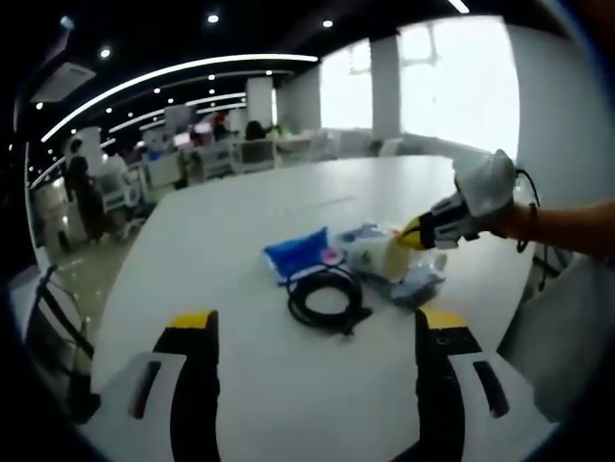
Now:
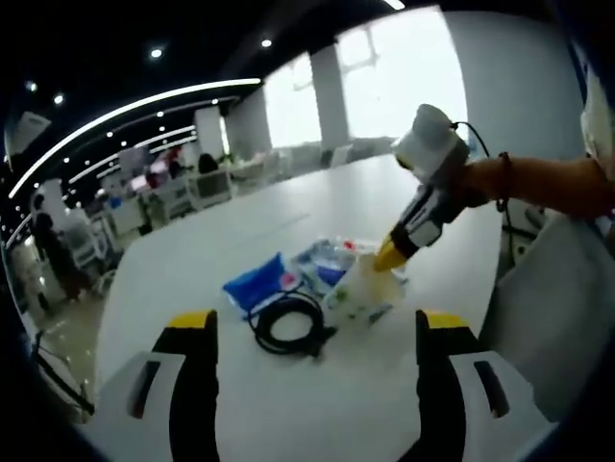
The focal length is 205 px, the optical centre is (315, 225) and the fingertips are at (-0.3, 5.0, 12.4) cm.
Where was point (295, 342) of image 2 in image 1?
[329, 316]
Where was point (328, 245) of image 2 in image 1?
[375, 229]
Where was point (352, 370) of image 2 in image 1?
[380, 354]
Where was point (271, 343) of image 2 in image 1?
[304, 313]
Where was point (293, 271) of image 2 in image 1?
[336, 248]
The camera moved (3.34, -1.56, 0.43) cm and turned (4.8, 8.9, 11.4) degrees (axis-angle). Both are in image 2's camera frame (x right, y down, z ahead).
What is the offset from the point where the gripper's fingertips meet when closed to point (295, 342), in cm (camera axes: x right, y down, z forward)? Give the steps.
Match in image 1: (329, 316)
Lens distortion: too large to triangulate
Depth ≈ 23.3 cm
Right of the camera ≈ -2.6 cm
Down from the camera ≈ 15.0 cm
Offset = (right, down, depth) − fingertips = (-2.6, 15.0, 23.3) − (-0.3, 5.0, 12.4) = (-2.3, 10.0, 10.9) cm
Would the fingertips close on that exact spot? no
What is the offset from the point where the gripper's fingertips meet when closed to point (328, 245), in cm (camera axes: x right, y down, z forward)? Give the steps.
Match in image 1: (375, 229)
Lens distortion: too large to triangulate
Depth ≈ 38.9 cm
Right of the camera = (x − centre x) × depth / focal length = (328 − 315) × 38.9 / 205 = 2.5 cm
Down from the camera = (y − centre y) × depth / focal length = (245 − 225) × 38.9 / 205 = 3.8 cm
Offset = (right, down, depth) − fingertips = (2.5, 3.8, 38.9) − (-0.3, 5.0, 12.4) = (2.8, -1.2, 26.5) cm
Would the fingertips close on that exact spot? no
